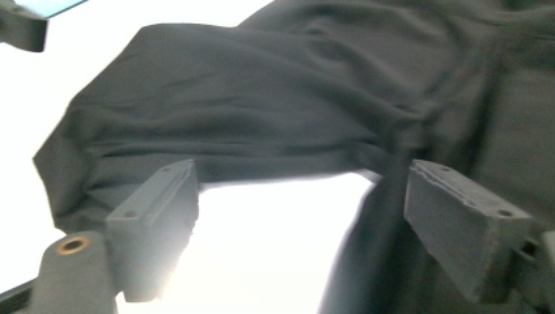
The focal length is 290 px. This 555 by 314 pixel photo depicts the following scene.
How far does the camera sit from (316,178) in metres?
0.157

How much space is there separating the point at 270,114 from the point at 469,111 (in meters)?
0.118

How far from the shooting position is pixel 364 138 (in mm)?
162

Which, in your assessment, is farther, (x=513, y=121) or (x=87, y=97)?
(x=87, y=97)

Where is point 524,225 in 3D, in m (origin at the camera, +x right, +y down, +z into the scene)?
(0.059, 0.017, 0.068)

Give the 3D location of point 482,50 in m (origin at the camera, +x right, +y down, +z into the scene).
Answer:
(0.146, -0.076, 0.200)

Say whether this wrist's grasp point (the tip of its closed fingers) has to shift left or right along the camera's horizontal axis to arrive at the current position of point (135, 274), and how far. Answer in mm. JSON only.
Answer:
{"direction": "left", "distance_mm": 39}

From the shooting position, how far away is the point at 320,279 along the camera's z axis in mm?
130

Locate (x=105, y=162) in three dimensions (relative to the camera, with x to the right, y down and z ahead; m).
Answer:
(-0.105, 0.004, 0.173)

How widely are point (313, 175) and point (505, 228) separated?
0.315 ft

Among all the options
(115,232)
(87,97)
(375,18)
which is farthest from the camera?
(375,18)

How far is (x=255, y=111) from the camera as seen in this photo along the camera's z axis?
0.177m

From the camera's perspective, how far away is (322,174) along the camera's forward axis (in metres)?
0.156

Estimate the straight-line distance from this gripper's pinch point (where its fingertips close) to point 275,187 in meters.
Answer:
0.048

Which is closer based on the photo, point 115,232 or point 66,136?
point 115,232

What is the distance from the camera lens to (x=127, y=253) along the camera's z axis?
61 mm

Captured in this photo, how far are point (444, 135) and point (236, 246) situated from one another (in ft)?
0.423

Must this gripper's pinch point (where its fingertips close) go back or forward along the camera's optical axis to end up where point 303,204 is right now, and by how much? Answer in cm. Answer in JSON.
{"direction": "forward", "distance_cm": 3.8}

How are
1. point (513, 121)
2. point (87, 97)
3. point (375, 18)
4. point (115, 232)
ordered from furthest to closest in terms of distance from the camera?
point (375, 18)
point (87, 97)
point (513, 121)
point (115, 232)

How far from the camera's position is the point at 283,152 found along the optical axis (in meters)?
0.165

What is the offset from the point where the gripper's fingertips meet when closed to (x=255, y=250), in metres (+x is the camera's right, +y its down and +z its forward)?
(-0.019, 0.040, 0.028)

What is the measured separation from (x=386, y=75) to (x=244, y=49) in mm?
102

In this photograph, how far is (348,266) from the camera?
0.132 metres

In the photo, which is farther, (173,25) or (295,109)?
(173,25)

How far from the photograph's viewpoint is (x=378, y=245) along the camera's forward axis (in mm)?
123

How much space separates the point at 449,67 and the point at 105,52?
0.276 metres

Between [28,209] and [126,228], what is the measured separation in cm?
15.6
